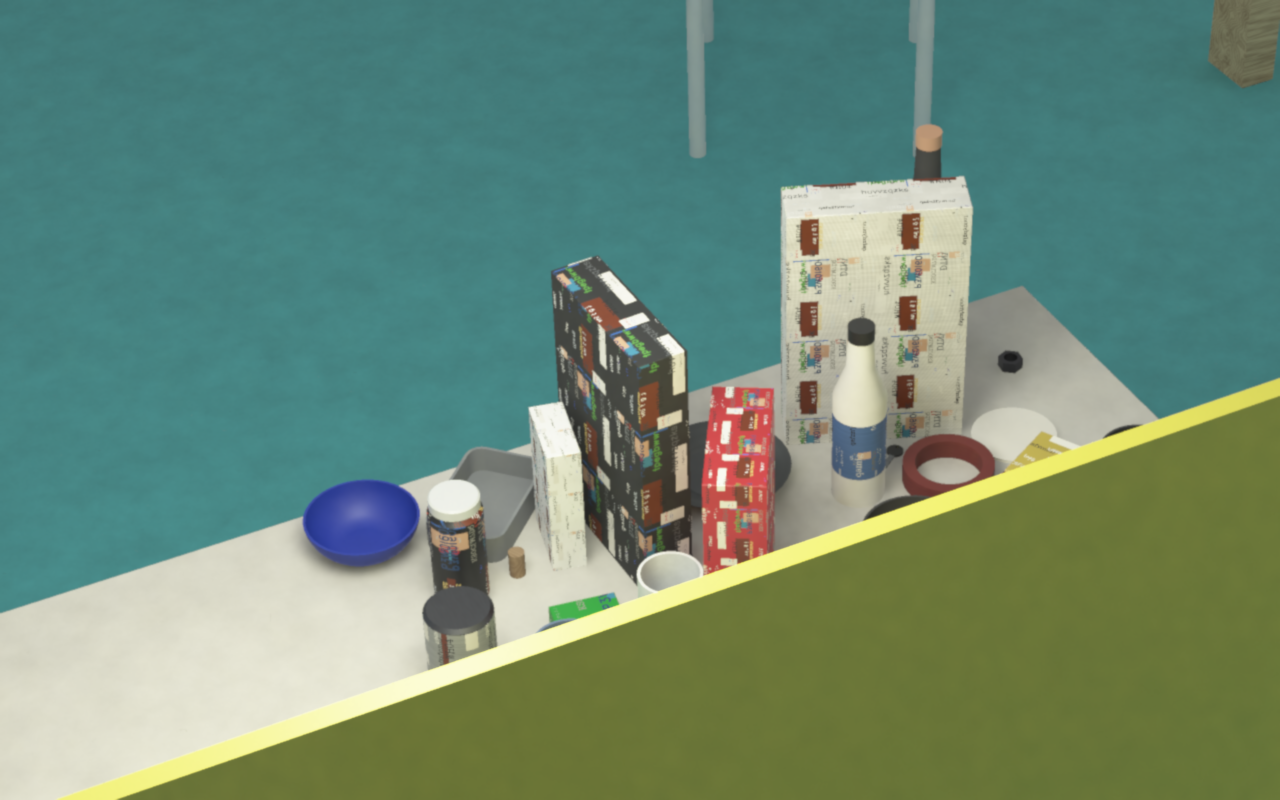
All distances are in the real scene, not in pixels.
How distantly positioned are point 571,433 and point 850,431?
0.313 meters

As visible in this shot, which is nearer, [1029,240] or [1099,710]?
[1099,710]

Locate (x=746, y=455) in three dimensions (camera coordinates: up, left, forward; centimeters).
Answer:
(-5.7, -10.9, 297.8)

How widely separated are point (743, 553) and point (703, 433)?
36.4 cm

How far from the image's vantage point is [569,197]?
15.955 feet

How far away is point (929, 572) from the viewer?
2.385 m

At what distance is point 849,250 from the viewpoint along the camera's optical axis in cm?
317.1

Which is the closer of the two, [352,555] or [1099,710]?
[1099,710]

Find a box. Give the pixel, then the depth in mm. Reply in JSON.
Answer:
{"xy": [738, 477], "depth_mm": 2950}

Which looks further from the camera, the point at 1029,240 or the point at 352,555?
the point at 1029,240

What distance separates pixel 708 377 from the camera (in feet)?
14.637

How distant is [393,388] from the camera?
14.643 ft

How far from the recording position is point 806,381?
10.756 feet

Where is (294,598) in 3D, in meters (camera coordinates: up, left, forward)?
(-0.216, 0.375, 3.151)

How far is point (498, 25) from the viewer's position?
17.436 ft

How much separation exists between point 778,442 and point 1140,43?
7.016 ft

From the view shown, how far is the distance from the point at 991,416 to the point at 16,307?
1.926m

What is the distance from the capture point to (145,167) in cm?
497.4
